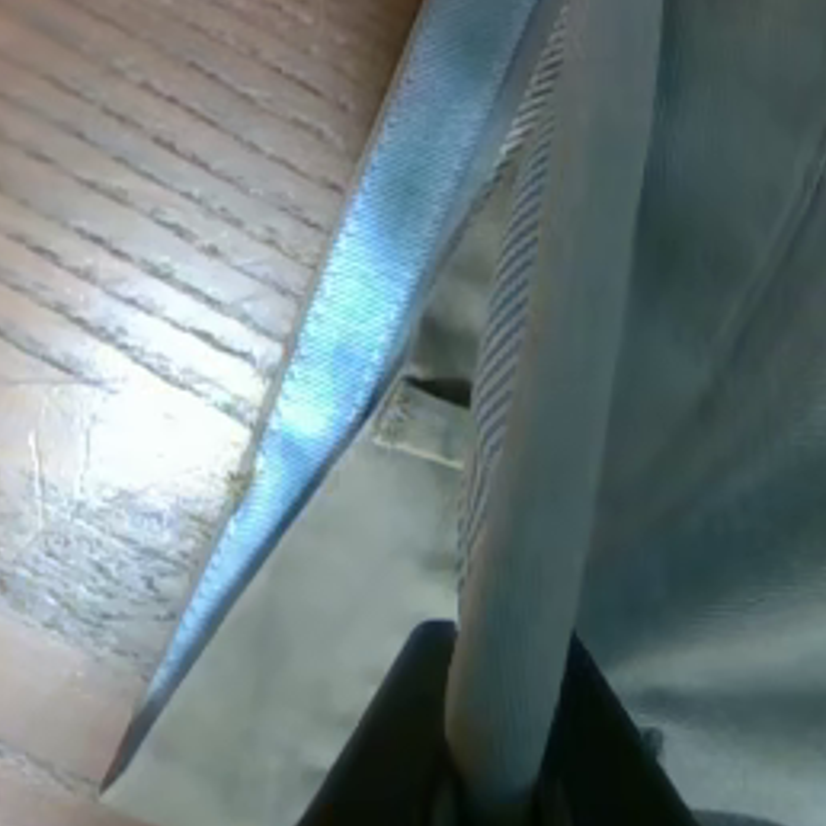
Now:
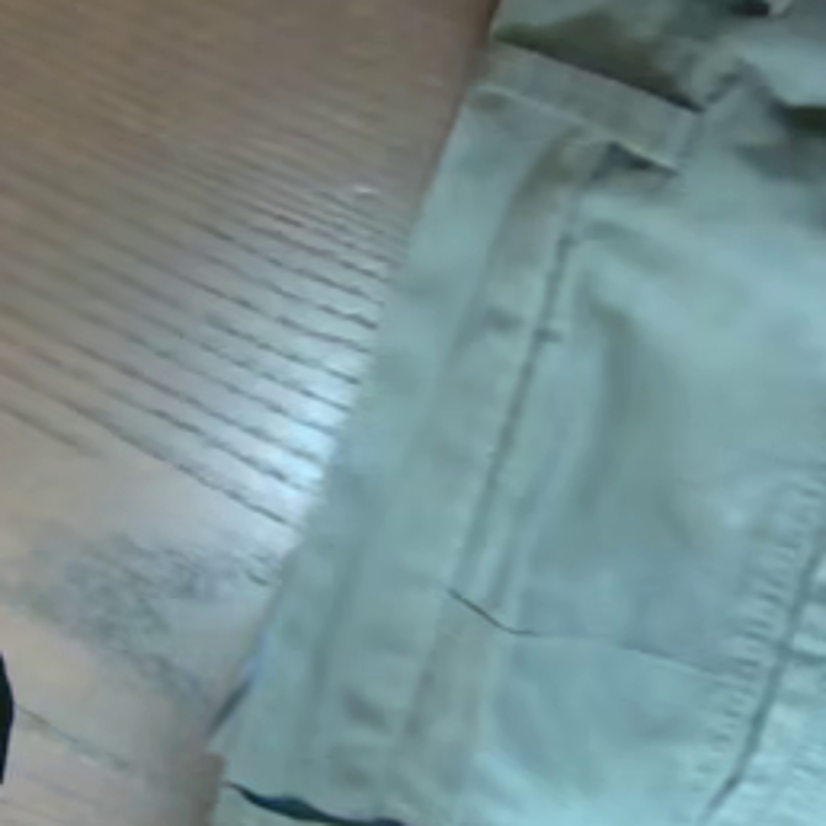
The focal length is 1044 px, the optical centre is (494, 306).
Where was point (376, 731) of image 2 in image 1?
hidden
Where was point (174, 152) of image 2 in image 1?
out of view
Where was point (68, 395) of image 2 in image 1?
[62, 300]
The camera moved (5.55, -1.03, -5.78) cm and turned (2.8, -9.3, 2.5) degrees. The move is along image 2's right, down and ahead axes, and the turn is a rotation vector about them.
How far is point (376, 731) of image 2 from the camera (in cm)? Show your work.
In image 1: hidden, so can't triangulate
Depth: about 25.4 cm
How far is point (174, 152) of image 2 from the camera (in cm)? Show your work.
In image 1: out of view, so can't triangulate
Depth: about 22.7 cm
